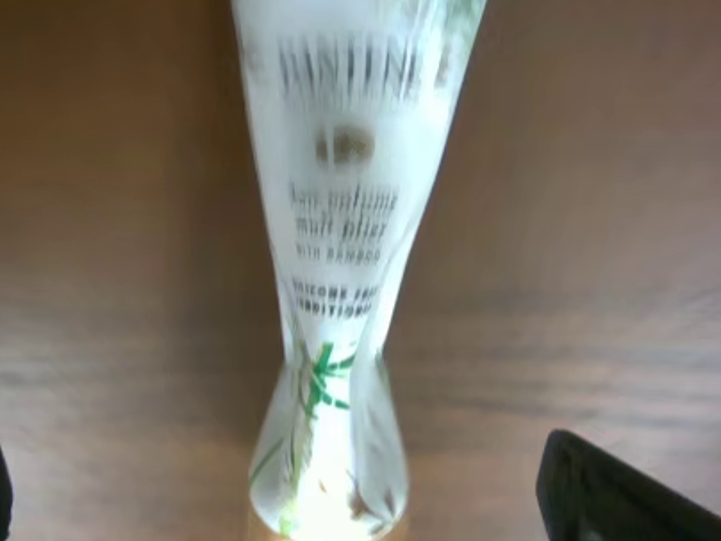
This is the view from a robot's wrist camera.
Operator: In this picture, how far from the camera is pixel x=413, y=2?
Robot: 110 millimeters
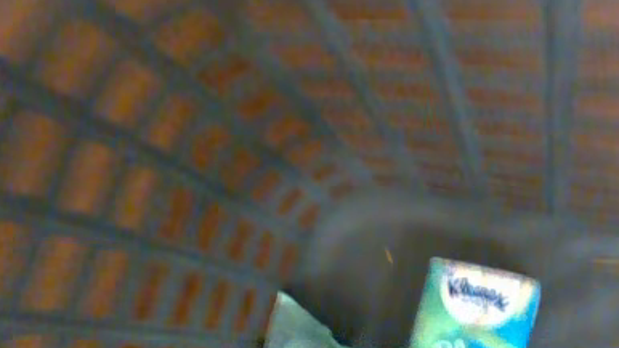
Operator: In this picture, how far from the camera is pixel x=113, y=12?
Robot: 172 millimeters
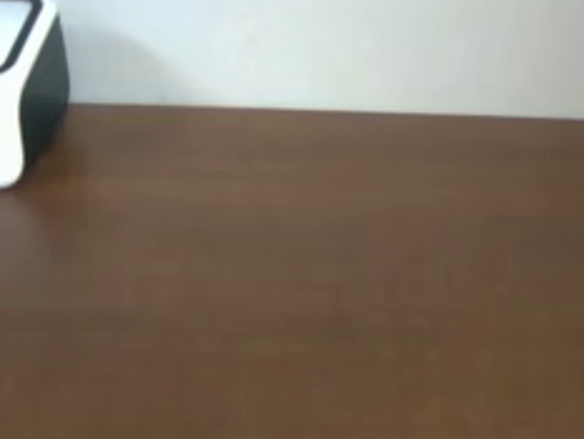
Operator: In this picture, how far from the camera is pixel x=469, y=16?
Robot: 584 millimeters
